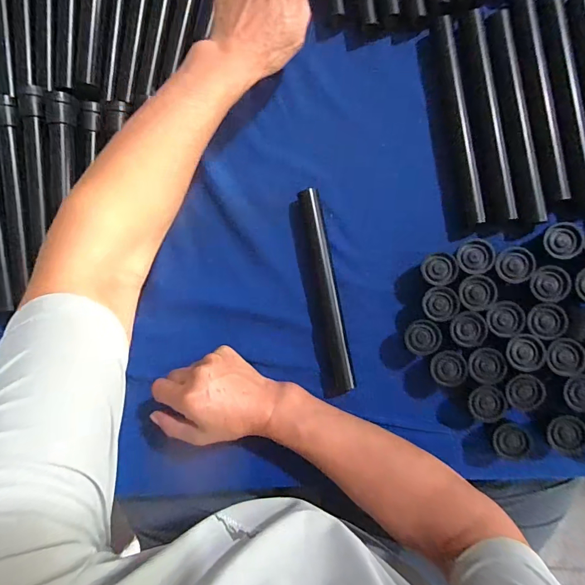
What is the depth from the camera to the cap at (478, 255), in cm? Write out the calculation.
Opposite edges: (455, 257), (495, 257)
Physical size across the view ≈ 4.2 cm
Size in the image = 495 - 455 = 40 px
Focal length ≈ 380 px
Distance = focal length * physical size / size in the image = 380 * 4.2 / 40 = 39.9 cm
